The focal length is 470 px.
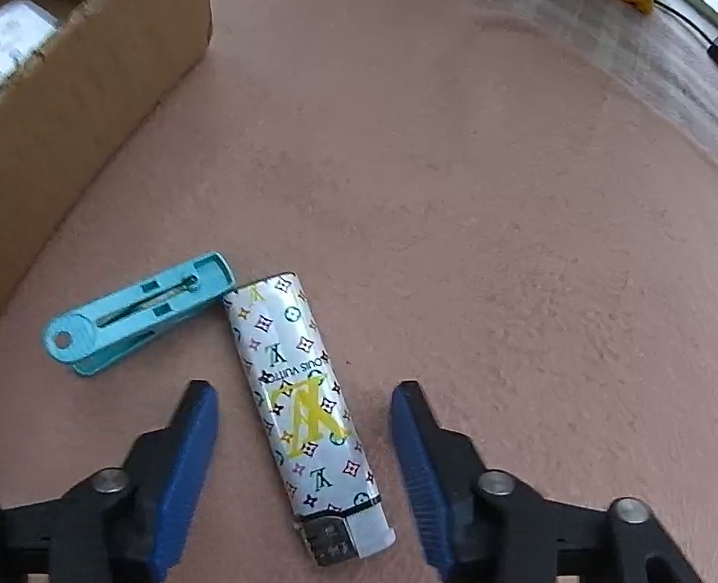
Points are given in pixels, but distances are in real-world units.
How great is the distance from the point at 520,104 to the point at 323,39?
0.278 ft

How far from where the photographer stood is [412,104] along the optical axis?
16.5 cm

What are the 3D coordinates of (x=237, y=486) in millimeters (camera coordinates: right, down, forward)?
(-33, 55, 120)

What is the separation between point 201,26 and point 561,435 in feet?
0.620

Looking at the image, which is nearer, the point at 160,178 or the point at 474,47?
the point at 160,178

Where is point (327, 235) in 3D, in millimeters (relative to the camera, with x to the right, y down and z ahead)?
(-10, -17, 145)

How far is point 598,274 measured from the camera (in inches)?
6.12

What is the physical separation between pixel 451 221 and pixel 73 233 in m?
0.127

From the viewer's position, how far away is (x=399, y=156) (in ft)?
0.516

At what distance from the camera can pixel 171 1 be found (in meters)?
0.117

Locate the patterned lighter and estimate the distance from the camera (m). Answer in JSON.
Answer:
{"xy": [304, 412], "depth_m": 0.119}

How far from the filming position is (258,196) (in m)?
0.146

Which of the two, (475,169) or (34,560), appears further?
(475,169)

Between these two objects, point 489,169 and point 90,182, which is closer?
point 90,182

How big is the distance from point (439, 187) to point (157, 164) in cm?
9.7

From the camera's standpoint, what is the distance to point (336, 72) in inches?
6.52

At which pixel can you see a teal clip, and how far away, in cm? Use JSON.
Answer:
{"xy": [141, 314], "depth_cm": 11.2}

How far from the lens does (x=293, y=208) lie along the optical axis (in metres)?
0.147

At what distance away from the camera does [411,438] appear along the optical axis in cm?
10.1

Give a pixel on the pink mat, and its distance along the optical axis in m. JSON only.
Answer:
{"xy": [527, 239], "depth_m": 0.155}
